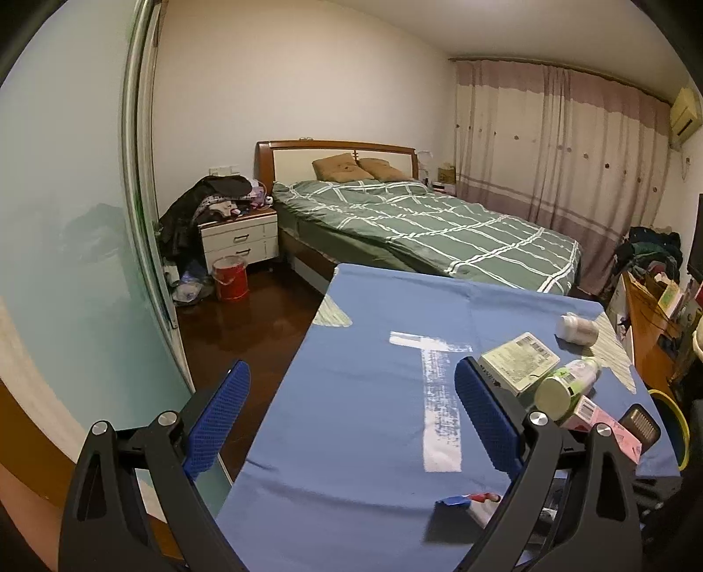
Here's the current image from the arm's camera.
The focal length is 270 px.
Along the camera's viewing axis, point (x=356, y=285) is 47 centimetres out.
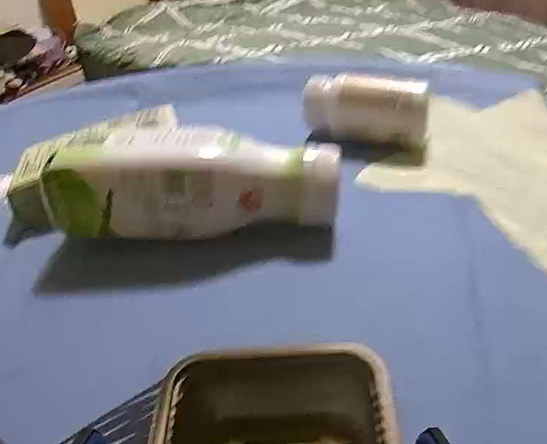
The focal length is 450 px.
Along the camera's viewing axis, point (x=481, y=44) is 131 centimetres out.
